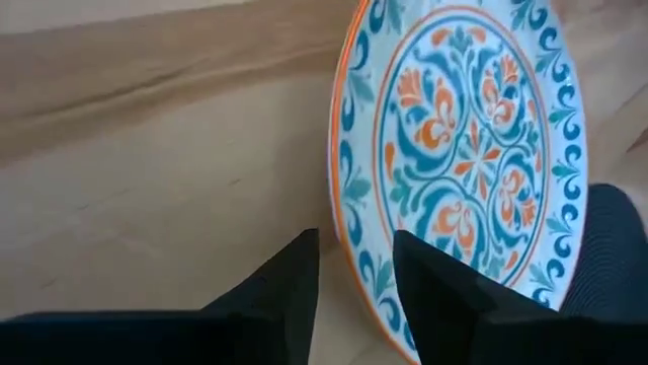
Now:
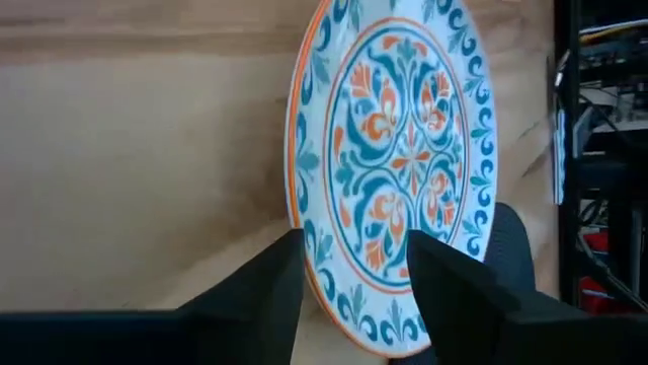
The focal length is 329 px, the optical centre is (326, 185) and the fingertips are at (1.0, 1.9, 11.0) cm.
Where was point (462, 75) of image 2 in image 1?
[532, 53]
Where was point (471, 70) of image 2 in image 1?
[543, 45]
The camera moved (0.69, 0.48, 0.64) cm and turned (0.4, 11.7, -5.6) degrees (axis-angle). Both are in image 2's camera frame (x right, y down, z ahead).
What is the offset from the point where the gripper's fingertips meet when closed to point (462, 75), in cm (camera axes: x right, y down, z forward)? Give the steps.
Match in image 1: (532, 53)
Lens distortion: small
Without the rotation = (532, 53) rotated by (-0.4, -11.7, 5.6) degrees = (458, 84)
Disparity in y = 84 - 75 = 9 px, too small to triangulate
Depth ≈ 21.2 cm
Right of the camera = (x - centre x) · depth / focal length = (462 - 326) · 21.2 / 329 = 8.8 cm
Down from the camera = (y - centre y) · depth / focal length = (75 - 185) · 21.2 / 329 = -7.1 cm
From the fingertips = (right, down, depth) - fingertips = (8.8, -7.1, 21.2) - (1.0, 1.9, 11.0) = (7.8, -9.0, 10.2) cm
Between the fingers? no
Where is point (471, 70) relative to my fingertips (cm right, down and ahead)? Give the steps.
Match in image 1: (543, 45)
Lens distortion: small
Without the rotation = (543, 45) rotated by (-0.4, -11.7, 5.6) degrees = (467, 79)
Disparity in y = 79 - 70 = 9 px, too small to triangulate
Depth ≈ 21.5 cm
Right of the camera = (x - centre x) · depth / focal length = (471 - 326) · 21.5 / 329 = 9.5 cm
Down from the camera = (y - centre y) · depth / focal length = (70 - 185) · 21.5 / 329 = -7.5 cm
From the fingertips = (right, down, depth) - fingertips = (9.5, -7.5, 21.5) - (1.0, 1.9, 11.0) = (8.5, -9.4, 10.5) cm
Between the fingers? no
